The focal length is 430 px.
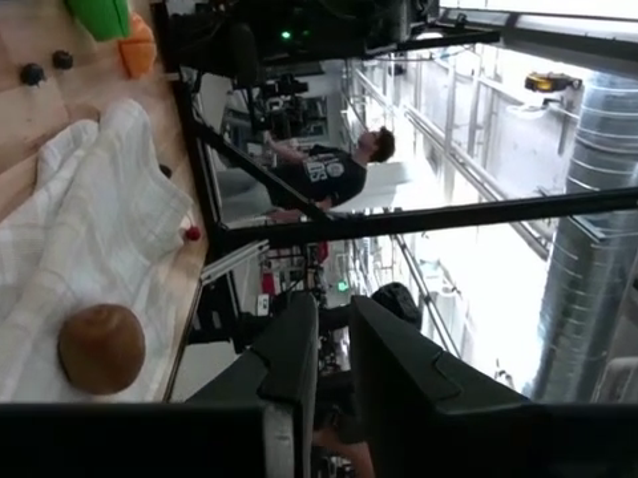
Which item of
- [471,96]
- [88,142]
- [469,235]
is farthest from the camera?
[469,235]

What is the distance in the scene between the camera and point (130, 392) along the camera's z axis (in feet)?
1.318

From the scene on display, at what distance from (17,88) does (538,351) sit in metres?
3.364

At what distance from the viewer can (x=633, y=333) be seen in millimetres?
2607

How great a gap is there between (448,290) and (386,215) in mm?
3900

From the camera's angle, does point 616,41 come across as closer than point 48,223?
No

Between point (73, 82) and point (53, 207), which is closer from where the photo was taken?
point (53, 207)

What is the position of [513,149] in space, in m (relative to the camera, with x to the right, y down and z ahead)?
(1.530, -0.706, 3.456)

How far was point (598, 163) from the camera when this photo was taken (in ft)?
7.128

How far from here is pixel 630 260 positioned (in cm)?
237.4

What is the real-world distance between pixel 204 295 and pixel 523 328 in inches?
130.53

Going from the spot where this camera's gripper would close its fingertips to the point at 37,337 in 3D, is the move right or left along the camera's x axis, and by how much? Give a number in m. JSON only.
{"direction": "left", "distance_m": 0.168}

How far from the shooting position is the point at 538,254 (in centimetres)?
316.9

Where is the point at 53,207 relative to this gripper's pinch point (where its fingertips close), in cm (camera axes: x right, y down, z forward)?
(-18.6, -4.1, 17.5)

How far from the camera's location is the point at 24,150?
0.289m

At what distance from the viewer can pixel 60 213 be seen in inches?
11.26

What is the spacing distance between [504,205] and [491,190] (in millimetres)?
3118

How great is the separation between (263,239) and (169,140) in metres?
0.265

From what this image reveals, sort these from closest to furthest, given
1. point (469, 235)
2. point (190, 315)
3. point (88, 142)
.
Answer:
point (88, 142) < point (190, 315) < point (469, 235)

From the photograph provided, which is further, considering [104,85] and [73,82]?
[104,85]

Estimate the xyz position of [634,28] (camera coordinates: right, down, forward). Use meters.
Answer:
(1.135, -0.759, 1.595)

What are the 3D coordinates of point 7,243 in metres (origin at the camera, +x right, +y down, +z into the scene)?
(-0.186, 0.003, 0.247)

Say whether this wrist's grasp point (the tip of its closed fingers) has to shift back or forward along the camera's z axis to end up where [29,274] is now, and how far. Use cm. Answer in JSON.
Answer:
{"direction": "forward", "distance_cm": 14.4}

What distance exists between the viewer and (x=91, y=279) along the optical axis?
31.0 centimetres

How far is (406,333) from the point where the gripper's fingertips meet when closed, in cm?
2.9

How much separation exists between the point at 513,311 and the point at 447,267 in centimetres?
107.8

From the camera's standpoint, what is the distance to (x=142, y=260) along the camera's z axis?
439mm
